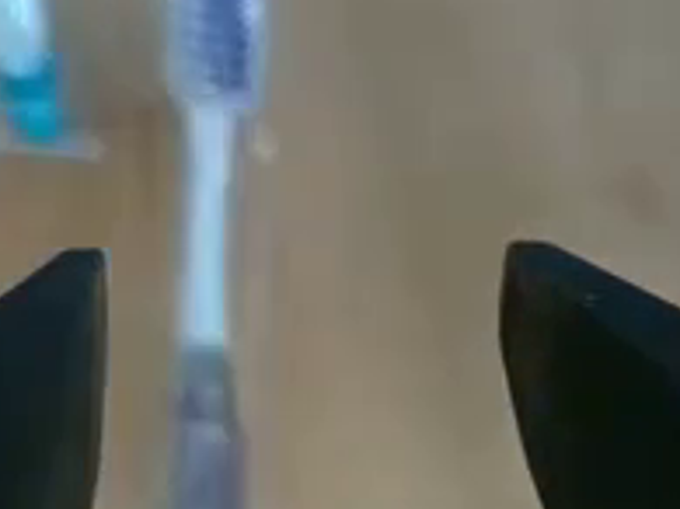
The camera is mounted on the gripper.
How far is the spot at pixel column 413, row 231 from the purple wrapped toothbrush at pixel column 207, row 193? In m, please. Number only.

0.031

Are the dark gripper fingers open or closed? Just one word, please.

Open

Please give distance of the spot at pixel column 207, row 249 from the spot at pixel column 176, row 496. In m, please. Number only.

0.037

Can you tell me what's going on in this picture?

A blurry close-up shows a toothbrush with a pale handle and a bluish-purple head lying on a brownish surface. Two dark gripper fingers reach in from the left and right edges, and part of a white and teal object shows in the top left corner.

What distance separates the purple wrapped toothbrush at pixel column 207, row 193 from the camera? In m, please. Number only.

0.166

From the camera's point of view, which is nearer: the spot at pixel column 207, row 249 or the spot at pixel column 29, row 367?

spot at pixel column 29, row 367

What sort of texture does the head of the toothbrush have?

Rows of small bristle tufts

